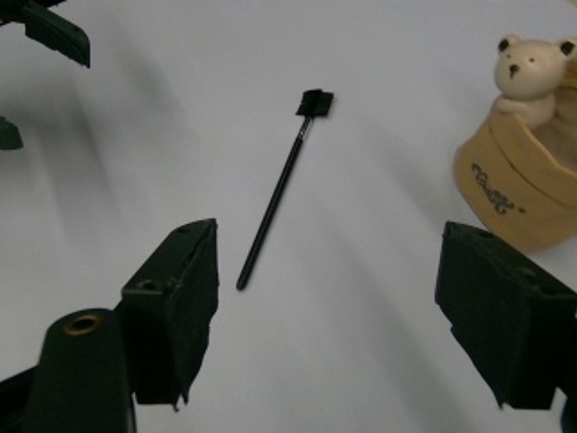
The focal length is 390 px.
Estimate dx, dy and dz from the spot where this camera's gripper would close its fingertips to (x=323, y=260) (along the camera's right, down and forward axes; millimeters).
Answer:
(12, 18, 125)

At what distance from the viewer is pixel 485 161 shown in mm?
206

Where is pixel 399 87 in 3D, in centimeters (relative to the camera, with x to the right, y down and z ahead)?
(8.2, -9.6, 29.0)

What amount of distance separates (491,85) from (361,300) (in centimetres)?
18.4

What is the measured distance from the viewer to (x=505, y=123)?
0.184m

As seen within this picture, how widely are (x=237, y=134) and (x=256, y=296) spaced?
12.5 centimetres

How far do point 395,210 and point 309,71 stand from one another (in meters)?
0.139

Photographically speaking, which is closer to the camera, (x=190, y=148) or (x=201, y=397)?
(x=201, y=397)

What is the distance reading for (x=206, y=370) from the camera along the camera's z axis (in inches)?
8.57

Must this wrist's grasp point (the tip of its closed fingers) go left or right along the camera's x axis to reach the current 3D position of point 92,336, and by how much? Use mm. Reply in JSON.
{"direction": "left", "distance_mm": 40}

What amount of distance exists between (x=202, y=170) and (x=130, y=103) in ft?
0.325

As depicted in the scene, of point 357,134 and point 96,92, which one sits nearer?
point 357,134

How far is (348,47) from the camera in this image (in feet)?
1.038

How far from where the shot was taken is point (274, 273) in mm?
238

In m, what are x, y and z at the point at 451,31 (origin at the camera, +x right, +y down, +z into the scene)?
(0.130, -0.147, 0.310)

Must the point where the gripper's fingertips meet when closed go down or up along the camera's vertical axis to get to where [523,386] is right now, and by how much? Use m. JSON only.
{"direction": "down", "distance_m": 0.023}

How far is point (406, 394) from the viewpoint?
0.652 ft

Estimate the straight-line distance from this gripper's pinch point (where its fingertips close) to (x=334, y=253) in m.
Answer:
0.128

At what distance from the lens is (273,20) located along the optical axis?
34.5 centimetres

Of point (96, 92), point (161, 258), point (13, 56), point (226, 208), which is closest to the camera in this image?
point (161, 258)

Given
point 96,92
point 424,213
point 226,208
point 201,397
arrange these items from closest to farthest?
point 201,397 < point 424,213 < point 226,208 < point 96,92

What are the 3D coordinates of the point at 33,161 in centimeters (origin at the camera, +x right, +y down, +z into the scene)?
(-20.1, -4.3, 30.6)

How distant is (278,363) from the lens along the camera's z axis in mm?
214

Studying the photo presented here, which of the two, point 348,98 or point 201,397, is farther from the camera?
point 348,98

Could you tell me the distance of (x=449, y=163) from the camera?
255 mm

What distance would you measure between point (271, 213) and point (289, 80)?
0.120 m

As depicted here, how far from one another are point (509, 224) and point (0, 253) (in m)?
0.326
